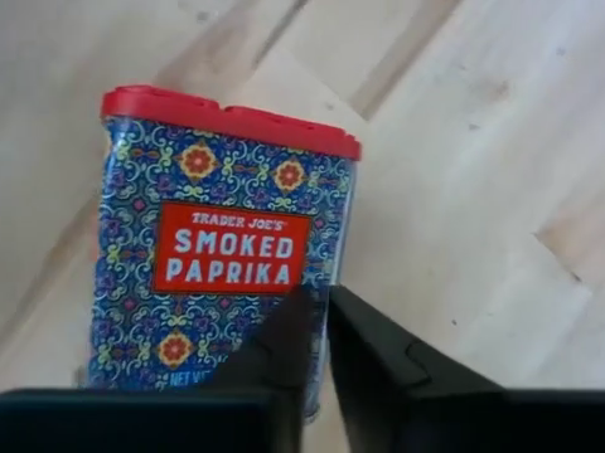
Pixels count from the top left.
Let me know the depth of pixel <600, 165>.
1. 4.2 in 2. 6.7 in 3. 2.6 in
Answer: 2.
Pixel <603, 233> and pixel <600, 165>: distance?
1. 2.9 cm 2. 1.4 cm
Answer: 1.
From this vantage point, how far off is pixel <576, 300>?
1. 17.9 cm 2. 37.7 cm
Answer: 1.
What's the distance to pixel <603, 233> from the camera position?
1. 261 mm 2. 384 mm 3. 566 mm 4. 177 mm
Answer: 4.
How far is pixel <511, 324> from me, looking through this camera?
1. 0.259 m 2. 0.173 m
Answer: 2.
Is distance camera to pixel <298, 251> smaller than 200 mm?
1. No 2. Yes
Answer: 2.
